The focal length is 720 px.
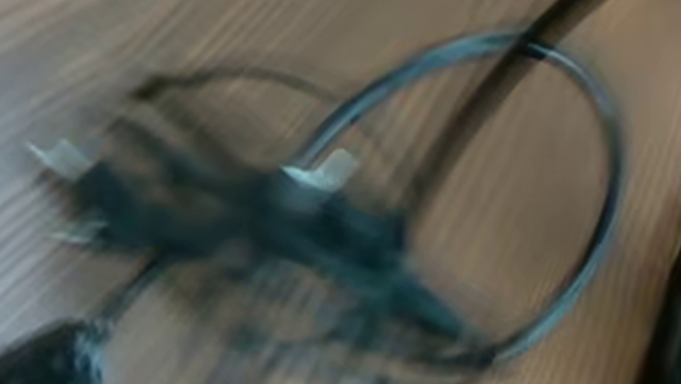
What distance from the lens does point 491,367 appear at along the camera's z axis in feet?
1.078

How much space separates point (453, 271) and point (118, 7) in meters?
0.178

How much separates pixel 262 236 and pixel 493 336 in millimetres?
120

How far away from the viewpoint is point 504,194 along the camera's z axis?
0.358 m

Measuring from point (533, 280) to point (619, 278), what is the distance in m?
0.068

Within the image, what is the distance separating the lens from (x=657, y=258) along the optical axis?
0.410 metres

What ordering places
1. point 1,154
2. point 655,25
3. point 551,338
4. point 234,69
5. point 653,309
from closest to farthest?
point 1,154, point 234,69, point 551,338, point 653,309, point 655,25

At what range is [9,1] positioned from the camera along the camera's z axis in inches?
10.29

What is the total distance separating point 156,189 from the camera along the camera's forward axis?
27.1 centimetres

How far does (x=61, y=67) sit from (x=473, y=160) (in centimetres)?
18.6

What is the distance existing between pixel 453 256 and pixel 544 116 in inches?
4.24

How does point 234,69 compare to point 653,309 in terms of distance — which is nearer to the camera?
point 234,69

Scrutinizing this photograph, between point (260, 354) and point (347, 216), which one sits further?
point (347, 216)

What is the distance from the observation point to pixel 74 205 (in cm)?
25.7

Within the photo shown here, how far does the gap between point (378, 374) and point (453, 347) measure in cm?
4.0

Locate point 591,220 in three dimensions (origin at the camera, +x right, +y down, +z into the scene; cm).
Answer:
(13.9, 1.7, 38.7)

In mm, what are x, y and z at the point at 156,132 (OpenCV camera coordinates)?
(-66, -23, 276)

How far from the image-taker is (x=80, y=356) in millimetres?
100

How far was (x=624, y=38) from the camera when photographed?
44.8cm

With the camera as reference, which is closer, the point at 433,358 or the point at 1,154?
the point at 1,154

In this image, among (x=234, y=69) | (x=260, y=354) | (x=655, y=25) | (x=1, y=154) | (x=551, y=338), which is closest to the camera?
(x=1, y=154)

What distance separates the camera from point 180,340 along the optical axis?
0.265 metres

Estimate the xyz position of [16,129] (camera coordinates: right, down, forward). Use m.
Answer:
(-0.104, -0.021, 0.253)
